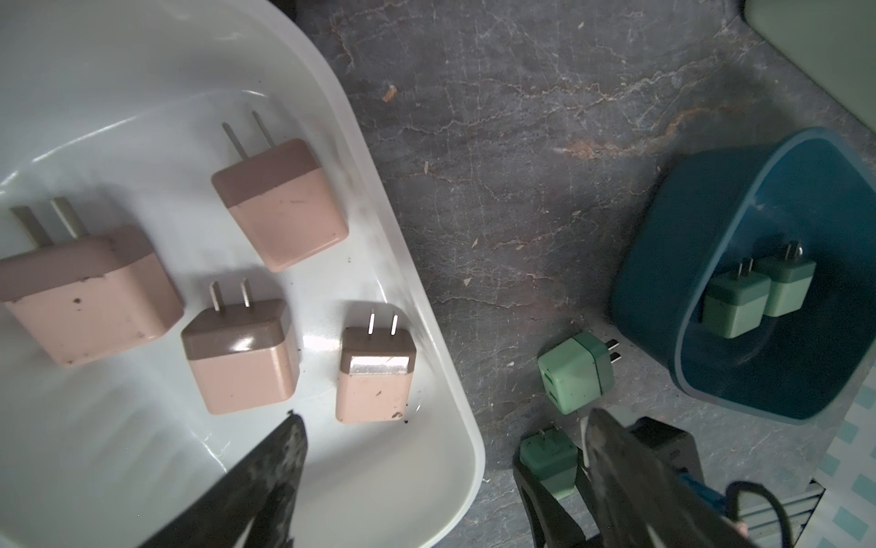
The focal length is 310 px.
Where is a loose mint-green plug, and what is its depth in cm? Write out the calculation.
Location: (573, 374)
Opposite edges: (545, 390), (610, 352)
Apparent size = sqrt((610 - 545)^2 + (390 - 352)^2) = 75 px
Actual size ≈ 5.4 cm
Distance = focal length * actual size / apparent size = 310 * 5.4 / 75 = 22.3 cm
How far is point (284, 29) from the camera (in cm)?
9.0
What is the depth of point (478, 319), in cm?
21.2
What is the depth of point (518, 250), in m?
0.207
